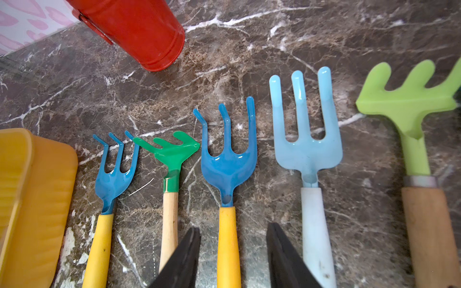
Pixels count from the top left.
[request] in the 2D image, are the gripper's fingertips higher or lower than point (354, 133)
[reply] Lower.
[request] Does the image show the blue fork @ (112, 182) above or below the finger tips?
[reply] Above.
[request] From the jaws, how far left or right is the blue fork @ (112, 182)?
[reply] Left 7.0 in.
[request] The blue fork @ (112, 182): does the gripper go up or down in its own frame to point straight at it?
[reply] Down.
